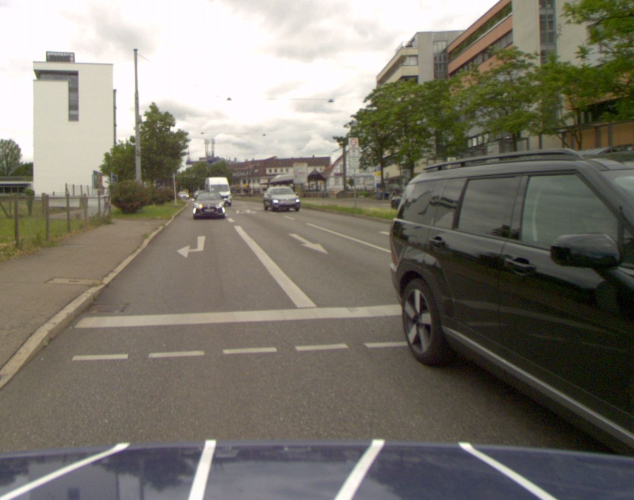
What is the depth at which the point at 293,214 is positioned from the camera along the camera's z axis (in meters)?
29.6

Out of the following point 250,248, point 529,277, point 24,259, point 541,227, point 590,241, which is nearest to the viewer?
point 529,277

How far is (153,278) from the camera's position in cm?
925

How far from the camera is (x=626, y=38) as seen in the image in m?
9.04

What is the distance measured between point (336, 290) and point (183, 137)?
3451 centimetres

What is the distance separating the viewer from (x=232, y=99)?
43272 mm

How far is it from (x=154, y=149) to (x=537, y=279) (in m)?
37.2

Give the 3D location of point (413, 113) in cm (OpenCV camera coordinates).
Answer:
(895, -1363, 5098)

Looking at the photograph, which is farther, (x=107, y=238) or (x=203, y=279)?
(x=107, y=238)

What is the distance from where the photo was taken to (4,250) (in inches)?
415

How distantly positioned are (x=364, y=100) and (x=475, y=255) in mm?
53814

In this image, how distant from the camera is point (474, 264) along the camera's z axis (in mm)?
3815

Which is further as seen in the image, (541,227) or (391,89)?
(391,89)

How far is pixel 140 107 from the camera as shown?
3197 centimetres

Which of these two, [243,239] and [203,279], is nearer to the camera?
[203,279]

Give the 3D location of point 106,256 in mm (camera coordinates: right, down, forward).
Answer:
(-5203, 209, 11494)

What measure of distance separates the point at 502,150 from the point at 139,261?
4796 cm

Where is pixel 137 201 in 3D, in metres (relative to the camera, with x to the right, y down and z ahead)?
(-9.98, -2.61, 25.87)

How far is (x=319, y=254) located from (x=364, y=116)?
4775 cm

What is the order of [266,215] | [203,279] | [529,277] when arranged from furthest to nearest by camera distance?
[266,215] > [203,279] > [529,277]

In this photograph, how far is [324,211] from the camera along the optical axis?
103ft

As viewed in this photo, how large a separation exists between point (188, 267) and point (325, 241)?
5.68 m

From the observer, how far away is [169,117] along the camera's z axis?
38.4 m
